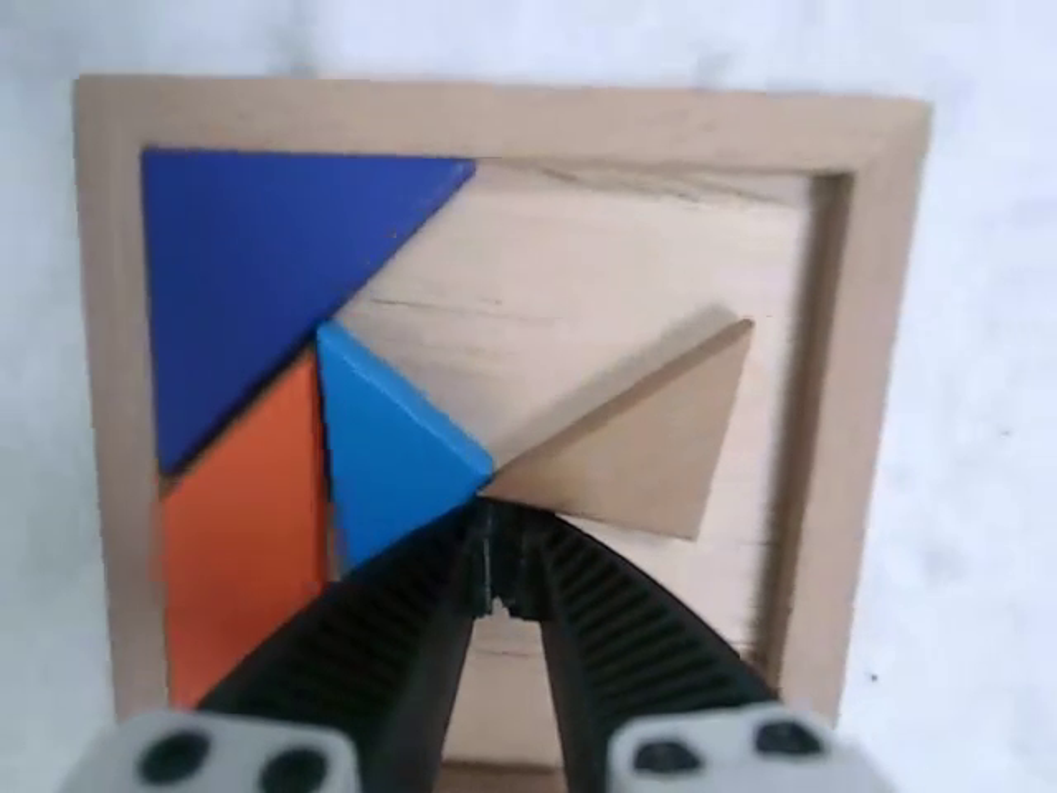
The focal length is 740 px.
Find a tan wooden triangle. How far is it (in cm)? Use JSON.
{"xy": [644, 448], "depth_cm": 12.1}
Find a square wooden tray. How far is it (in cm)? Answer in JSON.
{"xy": [876, 415], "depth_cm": 11.9}
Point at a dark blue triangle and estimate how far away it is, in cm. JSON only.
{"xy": [250, 266], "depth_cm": 11.6}
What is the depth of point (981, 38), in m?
0.108
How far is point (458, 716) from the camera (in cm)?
13.5
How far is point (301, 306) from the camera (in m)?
0.117
